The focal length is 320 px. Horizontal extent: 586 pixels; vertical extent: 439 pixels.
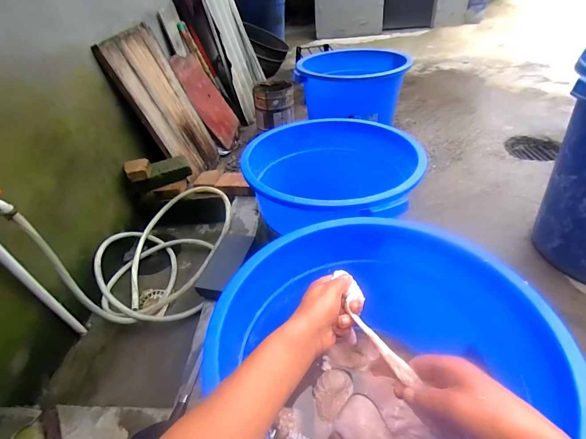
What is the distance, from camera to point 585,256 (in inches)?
41.22

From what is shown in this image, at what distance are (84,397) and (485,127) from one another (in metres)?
2.43

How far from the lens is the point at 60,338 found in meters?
1.02

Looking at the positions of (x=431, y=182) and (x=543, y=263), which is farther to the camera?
(x=431, y=182)

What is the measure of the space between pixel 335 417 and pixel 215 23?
94.48 inches

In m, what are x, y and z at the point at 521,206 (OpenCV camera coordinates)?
(1.055, -0.058, 1.458)

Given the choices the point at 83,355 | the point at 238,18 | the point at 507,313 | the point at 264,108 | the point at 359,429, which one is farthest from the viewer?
the point at 238,18

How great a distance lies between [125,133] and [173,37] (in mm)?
915

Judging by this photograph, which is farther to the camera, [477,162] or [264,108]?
[264,108]

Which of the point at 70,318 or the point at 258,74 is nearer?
the point at 70,318

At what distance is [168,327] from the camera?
1.05 meters

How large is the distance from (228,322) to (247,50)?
2.50 meters

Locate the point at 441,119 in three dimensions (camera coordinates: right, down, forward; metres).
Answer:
(1.010, -0.681, 2.149)

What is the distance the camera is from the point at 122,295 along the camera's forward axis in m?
1.29

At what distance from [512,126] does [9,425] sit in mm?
2695

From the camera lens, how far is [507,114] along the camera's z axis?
2145mm

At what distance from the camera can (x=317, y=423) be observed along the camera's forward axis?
0.67 m

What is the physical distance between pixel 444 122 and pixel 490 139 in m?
0.30

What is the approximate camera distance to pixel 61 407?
2.510ft

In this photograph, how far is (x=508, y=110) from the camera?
217.4 cm

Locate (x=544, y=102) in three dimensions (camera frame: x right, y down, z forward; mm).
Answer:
(1752, -818, 2201)

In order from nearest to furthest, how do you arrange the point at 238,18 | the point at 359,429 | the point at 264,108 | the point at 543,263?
the point at 359,429 < the point at 543,263 < the point at 264,108 < the point at 238,18

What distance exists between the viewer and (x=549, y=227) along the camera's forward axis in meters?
1.11
